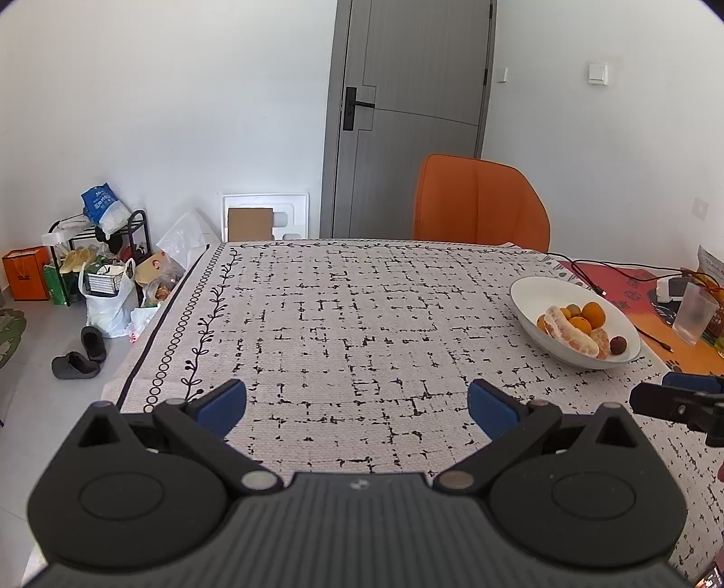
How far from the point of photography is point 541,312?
434 mm

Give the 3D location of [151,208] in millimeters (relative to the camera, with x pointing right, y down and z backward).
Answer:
(-1161, -524, -1578)

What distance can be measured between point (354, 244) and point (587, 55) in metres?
1.26

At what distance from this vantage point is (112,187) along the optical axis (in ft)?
4.78

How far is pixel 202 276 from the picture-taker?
45.5cm

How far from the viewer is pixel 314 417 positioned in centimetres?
26.7

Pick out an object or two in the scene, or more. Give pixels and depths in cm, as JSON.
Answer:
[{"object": "table", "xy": [344, 316], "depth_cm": 39.3}, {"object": "grey door", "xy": [407, 117], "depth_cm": 159.2}]

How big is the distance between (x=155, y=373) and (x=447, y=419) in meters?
0.28

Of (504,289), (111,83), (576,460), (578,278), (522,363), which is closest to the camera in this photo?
(576,460)

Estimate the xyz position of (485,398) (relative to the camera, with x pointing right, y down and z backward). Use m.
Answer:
(0.047, 0.036, -0.116)

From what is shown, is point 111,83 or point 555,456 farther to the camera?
point 111,83

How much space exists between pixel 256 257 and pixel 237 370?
0.27 m

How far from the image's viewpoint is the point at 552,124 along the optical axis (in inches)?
44.52

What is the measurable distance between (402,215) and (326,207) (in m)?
0.43

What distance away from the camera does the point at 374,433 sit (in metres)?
0.26

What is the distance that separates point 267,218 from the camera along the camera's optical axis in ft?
5.58

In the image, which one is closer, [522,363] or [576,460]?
[576,460]

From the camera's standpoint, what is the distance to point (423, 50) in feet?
4.59
